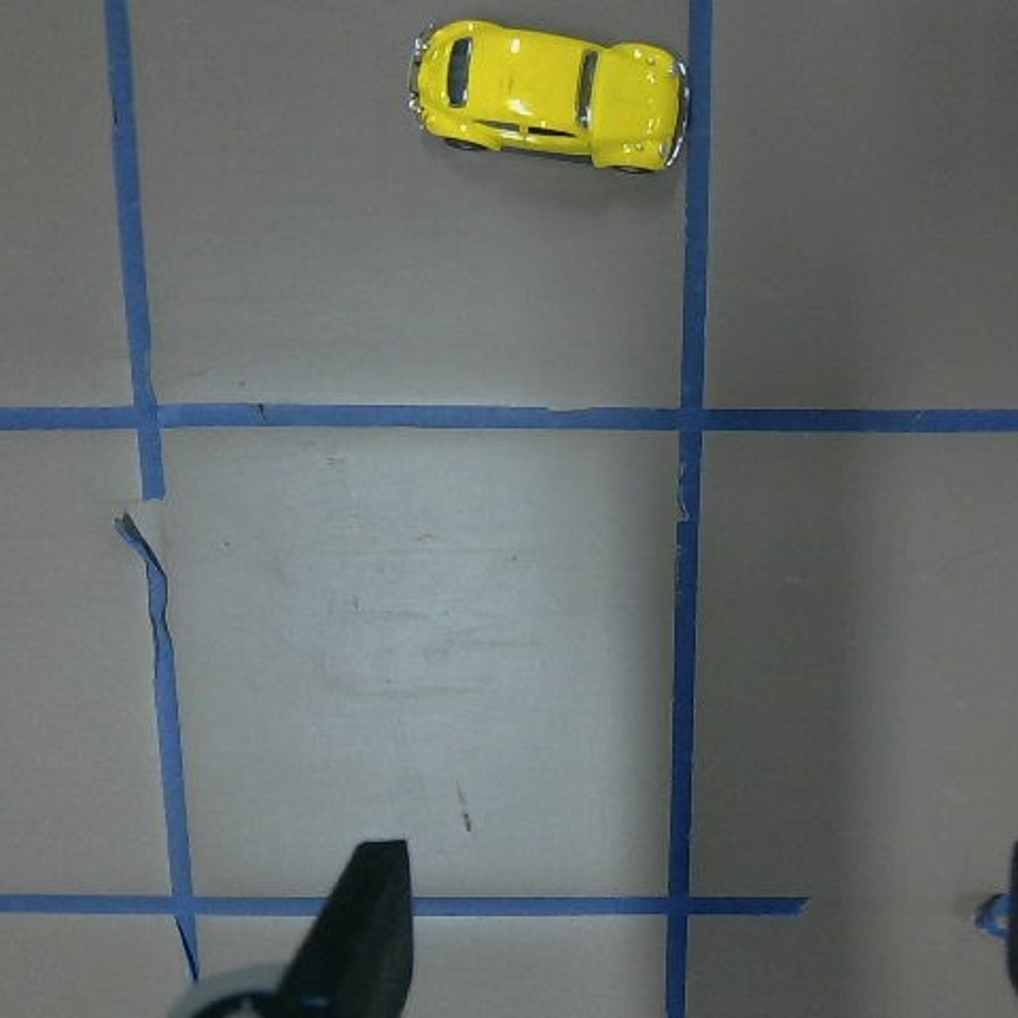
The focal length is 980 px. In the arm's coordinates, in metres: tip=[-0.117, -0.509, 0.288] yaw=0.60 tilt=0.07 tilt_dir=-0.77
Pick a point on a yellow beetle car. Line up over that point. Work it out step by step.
Yellow beetle car: at (490, 85)
Going straight down, the gripper lands at: (645, 525)
Error right in the image: about -0.061 m
Error up in the image: about 0.184 m
Image right, in the arm's axes = (cos(yaw), sin(yaw)) = (cos(0.60), sin(0.60)) = (0.825, 0.565)
Image up, in the arm's axes = (-sin(yaw), cos(yaw)) = (-0.565, 0.825)
Move = error right * image right + error up * image up = -0.061 * (0.825, 0.565) + 0.184 * (-0.565, 0.825) = (-0.154, 0.117) m
Goal = tip + move = (-0.117, -0.509) + (-0.154, 0.117) = (-0.271, -0.392) m
Length of the move = sqrt((-0.154)^2 + 0.117^2) = 0.193 m
Lined up before moving (within 0.02 m)? 0.193 >= 0.02, so no
